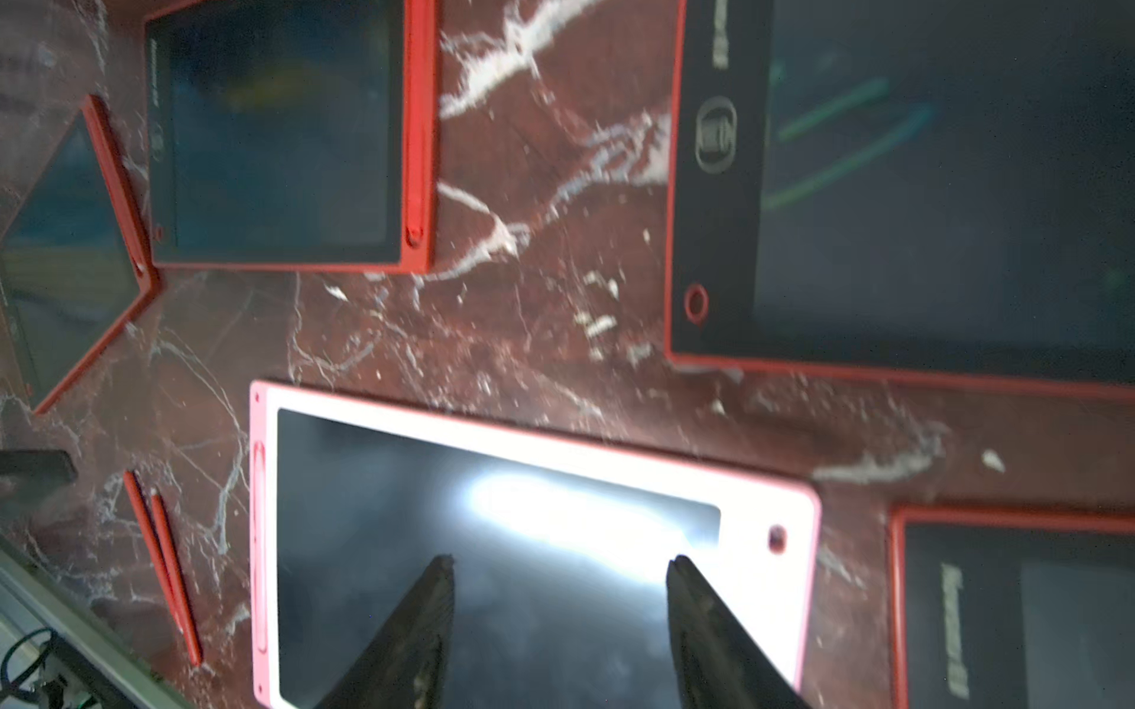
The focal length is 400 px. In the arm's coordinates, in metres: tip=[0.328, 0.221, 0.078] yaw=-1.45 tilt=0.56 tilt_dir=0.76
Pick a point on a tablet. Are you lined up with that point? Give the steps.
Tablet: pixel (561, 520)
Going straight down, the gripper lands at: (617, 486)
Offset right in the image ≈ -0.023 m
Offset up in the image ≈ -0.016 m
Image right, in the arm's axes = (cos(yaw), sin(yaw)) = (cos(-1.45), sin(-1.45)) = (0.121, -0.993)
Image up, in the arm's axes = (-sin(yaw), cos(yaw)) = (0.993, 0.121)
Move = offset right * image right + offset up * image up = -0.023 * (0.121, -0.993) + (-0.016) * (0.993, 0.121) = (-0.019, 0.021) m
Target = tip + move = (0.328, 0.221) + (-0.019, 0.021) = (0.309, 0.242) m
Length of the move = sqrt((-0.019)^2 + 0.021^2) = 0.028 m
Lined up (within 0.02 m)? 0.028 >= 0.02, so no
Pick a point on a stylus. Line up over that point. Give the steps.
Stylus: pixel (155, 498)
Going straight down, the gripper lands at: (617, 486)
Offset right in the image ≈ -0.329 m
Offset up in the image ≈ -0.054 m
Image right, in the arm's axes = (cos(yaw), sin(yaw)) = (cos(-1.45), sin(-1.45)) = (0.121, -0.993)
Image up, in the arm's axes = (-sin(yaw), cos(yaw)) = (0.993, 0.121)
Move = offset right * image right + offset up * image up = -0.329 * (0.121, -0.993) + (-0.054) * (0.993, 0.121) = (-0.093, 0.320) m
Target = tip + move = (0.328, 0.221) + (-0.093, 0.320) = (0.235, 0.541) m
Length of the move = sqrt((-0.093)^2 + 0.320^2) = 0.333 m
Lined up to begin with (within 0.02 m)? 0.333 >= 0.02, so no
